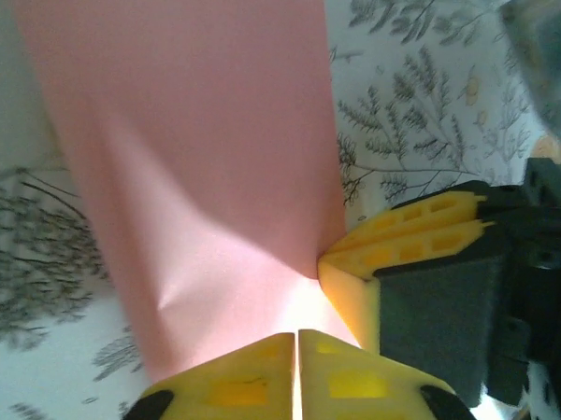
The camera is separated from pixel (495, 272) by 9.6 centimeters.
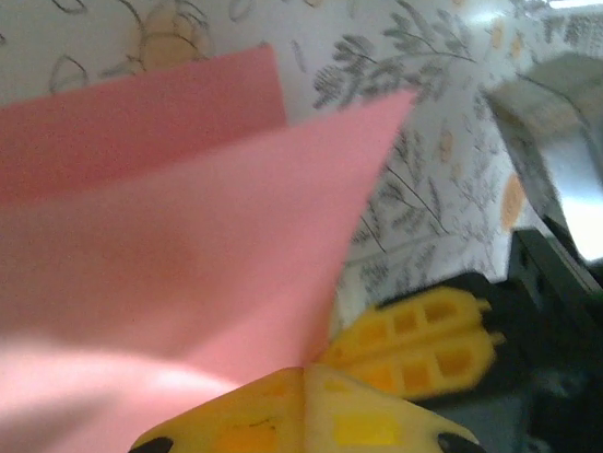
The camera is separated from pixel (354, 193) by 14.6 centimeters.
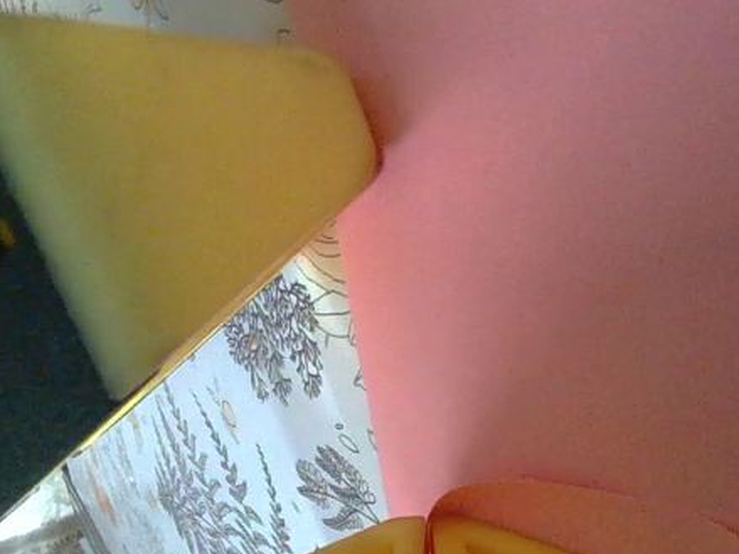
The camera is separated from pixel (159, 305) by 6.2 centimeters.
